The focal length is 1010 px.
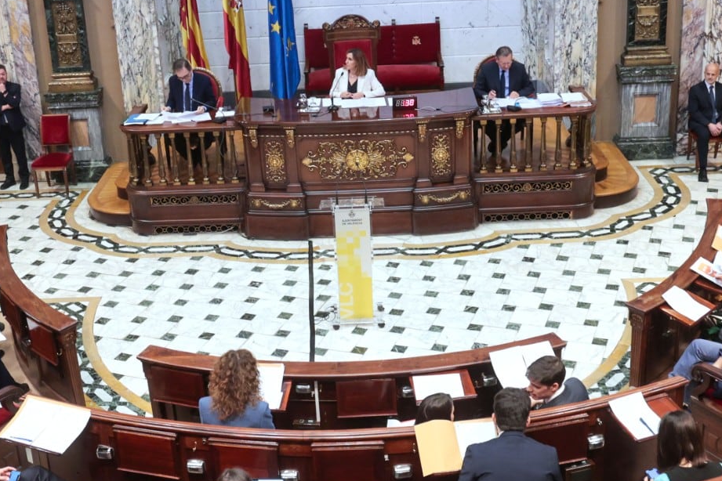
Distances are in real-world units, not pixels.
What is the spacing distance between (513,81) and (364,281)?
11.7 feet

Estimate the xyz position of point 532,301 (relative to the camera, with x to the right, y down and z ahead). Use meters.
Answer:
(1.36, 0.48, 8.16)

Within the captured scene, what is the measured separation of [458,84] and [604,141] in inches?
87.8

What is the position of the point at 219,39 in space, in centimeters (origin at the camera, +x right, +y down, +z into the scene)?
(-180, -255, 1264)

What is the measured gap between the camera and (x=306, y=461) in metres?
4.89

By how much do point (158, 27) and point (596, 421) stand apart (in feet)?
24.9

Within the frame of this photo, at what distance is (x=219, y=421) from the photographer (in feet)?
16.5

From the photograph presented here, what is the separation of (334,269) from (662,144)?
173 inches

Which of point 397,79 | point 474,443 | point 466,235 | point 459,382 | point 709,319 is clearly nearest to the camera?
point 474,443

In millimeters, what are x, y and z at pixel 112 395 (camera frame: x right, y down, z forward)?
(-1723, 1066, 7068)

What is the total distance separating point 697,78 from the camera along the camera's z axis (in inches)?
436

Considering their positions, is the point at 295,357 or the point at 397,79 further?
the point at 397,79

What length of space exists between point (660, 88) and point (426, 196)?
10.7 ft

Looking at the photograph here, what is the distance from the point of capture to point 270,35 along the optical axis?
444 inches

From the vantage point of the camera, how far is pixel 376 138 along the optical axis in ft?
30.7

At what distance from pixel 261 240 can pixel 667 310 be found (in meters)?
4.37

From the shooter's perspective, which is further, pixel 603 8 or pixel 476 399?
pixel 603 8

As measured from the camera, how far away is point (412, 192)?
955 cm

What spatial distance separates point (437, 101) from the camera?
32.1 ft

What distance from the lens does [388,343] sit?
761 centimetres

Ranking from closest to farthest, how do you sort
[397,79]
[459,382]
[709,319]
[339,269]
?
[459,382] → [709,319] → [339,269] → [397,79]

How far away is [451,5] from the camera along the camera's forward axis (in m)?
12.4

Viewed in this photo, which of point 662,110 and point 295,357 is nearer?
point 295,357
